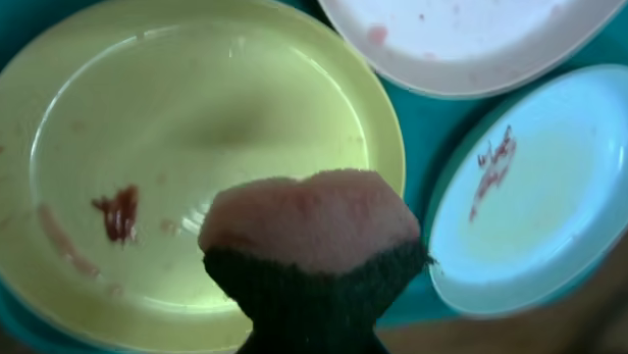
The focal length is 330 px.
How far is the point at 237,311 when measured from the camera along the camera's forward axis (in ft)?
0.67

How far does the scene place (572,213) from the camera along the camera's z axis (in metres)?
0.26

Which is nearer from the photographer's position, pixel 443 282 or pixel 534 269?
pixel 443 282

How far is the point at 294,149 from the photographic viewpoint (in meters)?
0.17

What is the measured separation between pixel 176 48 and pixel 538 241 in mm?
289

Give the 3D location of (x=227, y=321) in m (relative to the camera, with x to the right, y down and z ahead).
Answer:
(-0.053, 0.088, 0.201)

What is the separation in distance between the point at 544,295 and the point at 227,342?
9.89 inches

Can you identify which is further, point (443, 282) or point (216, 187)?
point (443, 282)

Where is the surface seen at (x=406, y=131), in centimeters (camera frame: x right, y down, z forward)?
(5.2, -2.6, 18.6)

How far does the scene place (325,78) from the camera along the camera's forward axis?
157 mm

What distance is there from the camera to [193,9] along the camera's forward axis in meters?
0.13

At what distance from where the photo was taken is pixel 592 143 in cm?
23.2

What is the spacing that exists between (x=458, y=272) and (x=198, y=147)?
207mm

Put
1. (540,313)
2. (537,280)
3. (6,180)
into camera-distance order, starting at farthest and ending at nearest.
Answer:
(540,313), (537,280), (6,180)

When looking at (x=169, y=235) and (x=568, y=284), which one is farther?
(x=568, y=284)

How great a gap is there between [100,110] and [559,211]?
308 mm

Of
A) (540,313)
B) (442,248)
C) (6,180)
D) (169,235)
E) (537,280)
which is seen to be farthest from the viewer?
(540,313)

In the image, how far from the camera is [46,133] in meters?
0.14

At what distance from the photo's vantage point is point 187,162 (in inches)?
6.22

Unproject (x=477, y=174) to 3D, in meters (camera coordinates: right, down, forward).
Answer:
(0.105, -0.001, 0.212)

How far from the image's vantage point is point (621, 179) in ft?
0.84

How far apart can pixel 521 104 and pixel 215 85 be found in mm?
171
